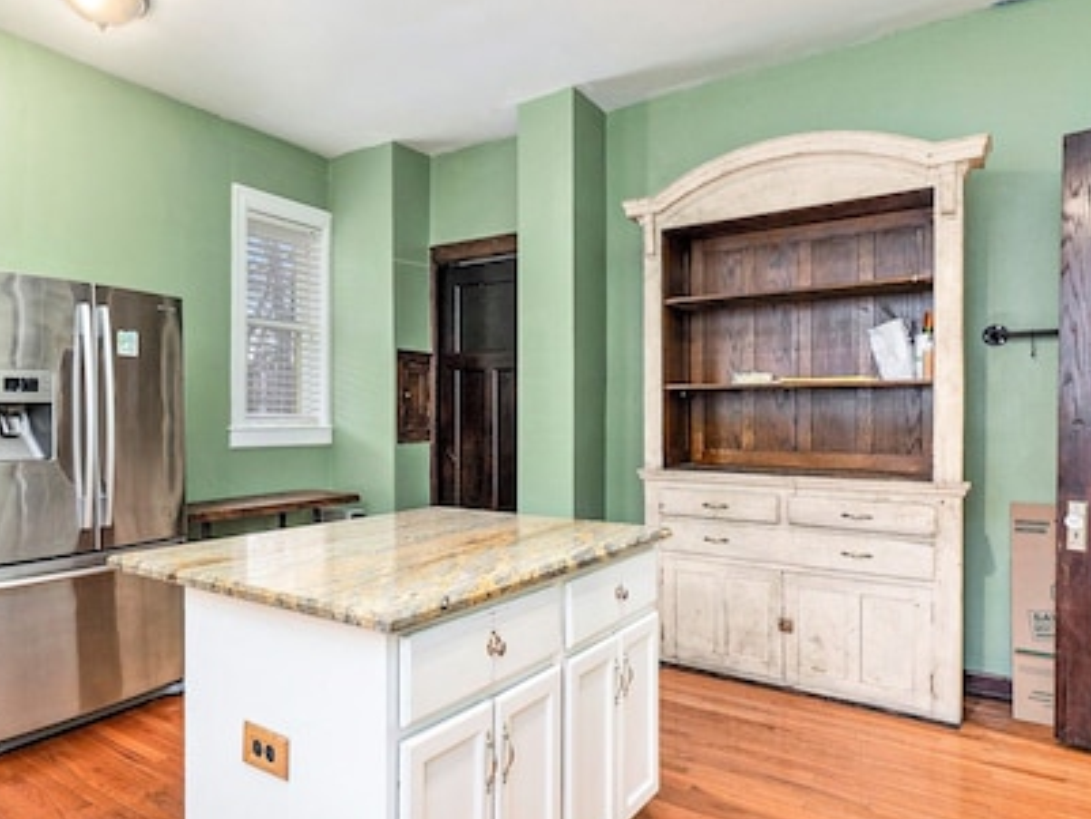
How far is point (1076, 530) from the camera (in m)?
2.879
